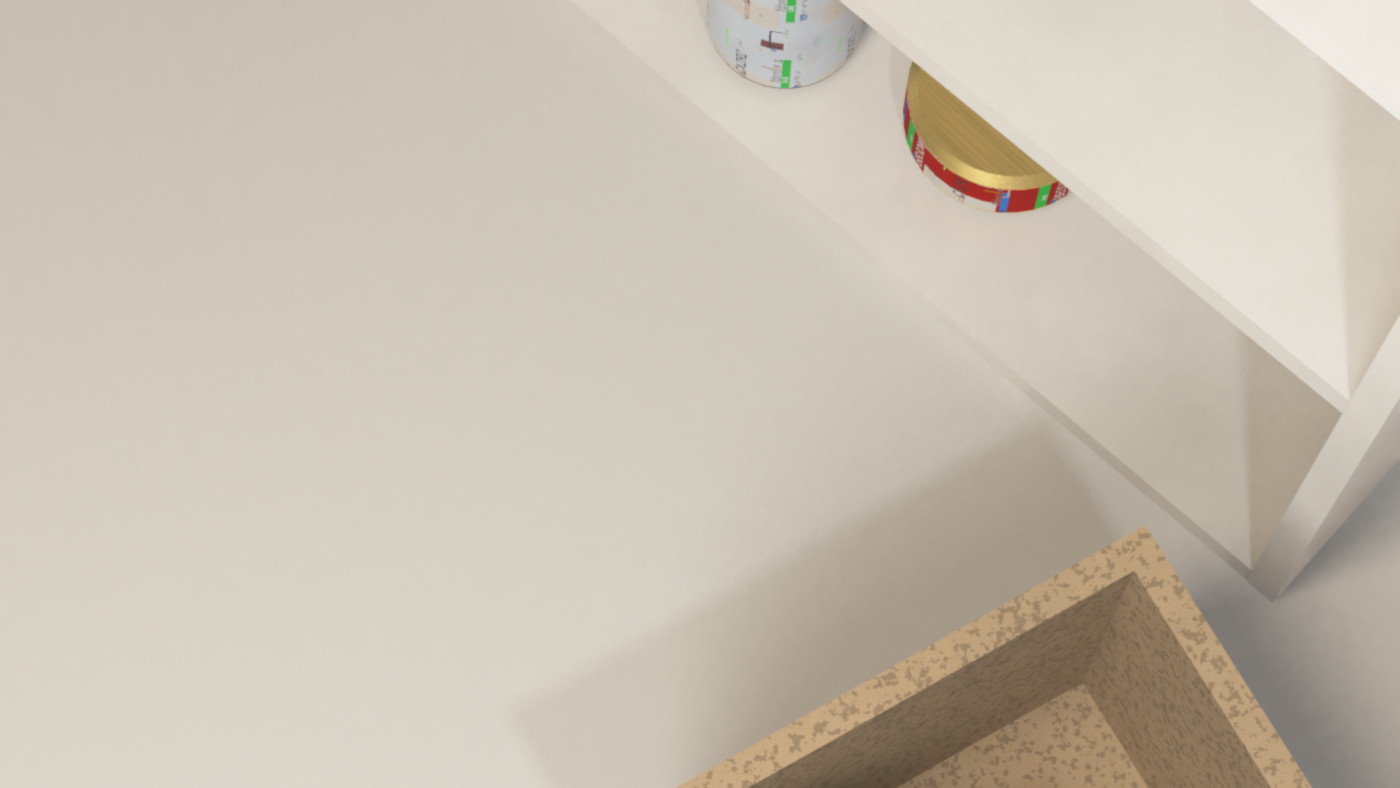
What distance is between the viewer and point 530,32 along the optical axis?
5.021 feet

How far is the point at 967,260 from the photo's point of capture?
148.5cm

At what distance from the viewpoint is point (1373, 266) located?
1253 millimetres

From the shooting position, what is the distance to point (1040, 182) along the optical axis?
146.1cm

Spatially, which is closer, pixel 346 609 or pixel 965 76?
pixel 965 76

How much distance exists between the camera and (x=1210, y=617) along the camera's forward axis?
4.765 feet

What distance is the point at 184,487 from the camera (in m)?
1.465

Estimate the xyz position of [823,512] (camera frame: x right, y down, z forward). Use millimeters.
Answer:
(50, 48, 1465)

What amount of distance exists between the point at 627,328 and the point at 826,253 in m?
0.089

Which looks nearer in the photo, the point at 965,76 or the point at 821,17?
the point at 965,76

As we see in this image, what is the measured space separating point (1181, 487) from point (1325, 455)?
0.168 metres

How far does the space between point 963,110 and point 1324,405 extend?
19.0 cm

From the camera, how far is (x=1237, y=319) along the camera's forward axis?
125.5cm

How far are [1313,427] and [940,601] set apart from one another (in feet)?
0.551

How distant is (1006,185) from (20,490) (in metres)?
0.420

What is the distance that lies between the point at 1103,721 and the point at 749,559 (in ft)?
0.513

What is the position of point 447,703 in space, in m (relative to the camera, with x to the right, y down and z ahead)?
(-0.101, 0.124, 1.438)

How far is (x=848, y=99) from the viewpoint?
1507 millimetres

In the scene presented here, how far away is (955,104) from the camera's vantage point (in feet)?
4.819

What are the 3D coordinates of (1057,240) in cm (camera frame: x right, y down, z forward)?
(14.8, -6.3, 148.8)
